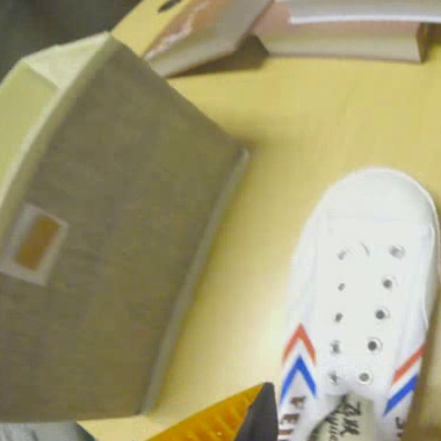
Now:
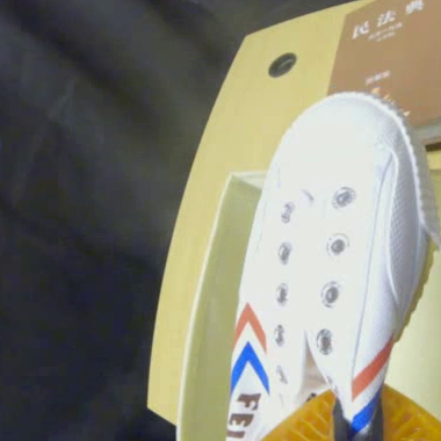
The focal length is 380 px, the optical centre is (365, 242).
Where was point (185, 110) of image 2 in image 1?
hidden
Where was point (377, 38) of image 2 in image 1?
out of view
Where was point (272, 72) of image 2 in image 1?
[161, 9]
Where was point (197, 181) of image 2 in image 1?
hidden
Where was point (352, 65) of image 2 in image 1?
[197, 1]
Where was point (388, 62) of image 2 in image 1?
out of view
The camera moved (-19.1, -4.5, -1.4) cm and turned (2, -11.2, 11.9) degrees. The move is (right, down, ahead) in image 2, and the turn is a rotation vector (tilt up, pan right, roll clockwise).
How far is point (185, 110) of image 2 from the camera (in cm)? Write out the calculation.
Match in image 1: hidden, so can't triangulate
Estimated depth ≈ 74.3 cm
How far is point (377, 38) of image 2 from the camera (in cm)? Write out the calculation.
Match in image 1: out of view, so can't triangulate
Estimated depth ≈ 40.8 cm
